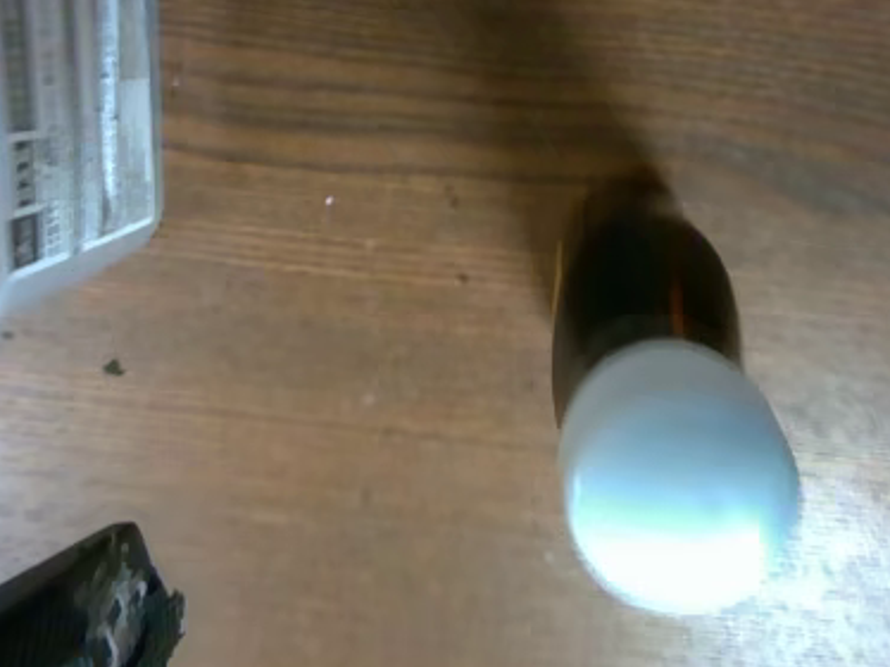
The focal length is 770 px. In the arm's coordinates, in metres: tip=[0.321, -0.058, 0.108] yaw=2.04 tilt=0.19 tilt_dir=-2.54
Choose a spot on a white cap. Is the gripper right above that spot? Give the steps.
White cap: pixel (681, 480)
Where the gripper would land: (537, 314)
Gap right in the picture ≈ 0.019 m
Gap up in the picture ≈ 0.012 m, after correcting for the viewing angle (in raw pixels, the point is below the landing spot)
Picture right, in the arm's axes = (cos(yaw), sin(yaw)) = (cos(2.04), sin(2.04)) = (-0.452, 0.892)
Picture up, in the arm's axes = (-sin(yaw), cos(yaw)) = (-0.892, -0.452)
Move = gap right * picture right + gap up * picture up = 0.019 * (-0.452, 0.892) + 0.012 * (-0.892, -0.452) = (-0.019, 0.012) m
Target = tip + move = (0.321, -0.058) + (-0.019, 0.012) = (0.302, -0.046) m
Length of the move = sqrt((-0.019)^2 + 0.012^2) = 0.022 m
Lined up (within 0.02 m)? 0.022 >= 0.02, so no
